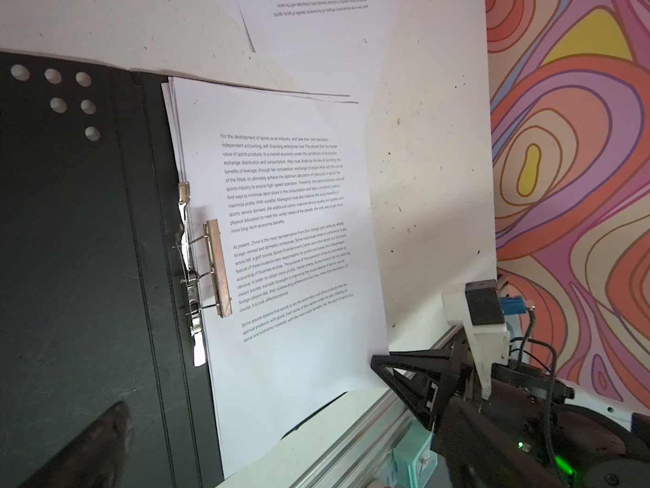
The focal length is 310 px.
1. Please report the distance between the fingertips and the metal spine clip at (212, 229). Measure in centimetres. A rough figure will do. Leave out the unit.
16
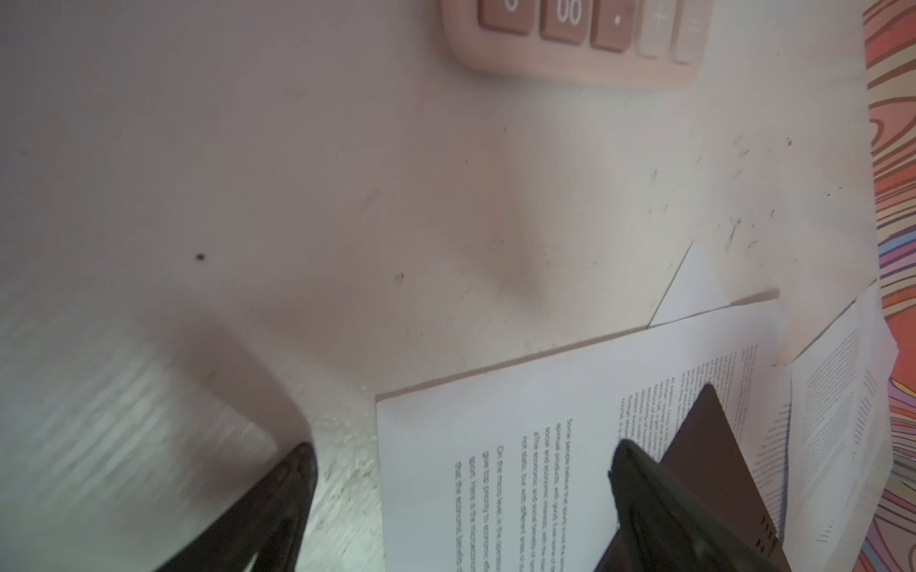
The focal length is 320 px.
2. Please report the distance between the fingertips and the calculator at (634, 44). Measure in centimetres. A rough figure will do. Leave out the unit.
15
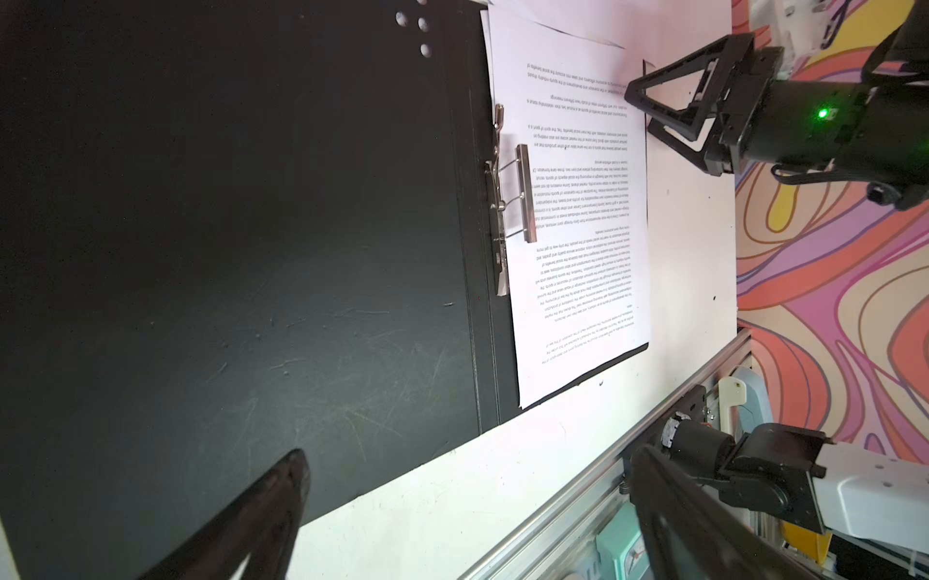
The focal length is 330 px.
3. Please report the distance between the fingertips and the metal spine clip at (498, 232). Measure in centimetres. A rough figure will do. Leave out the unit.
19
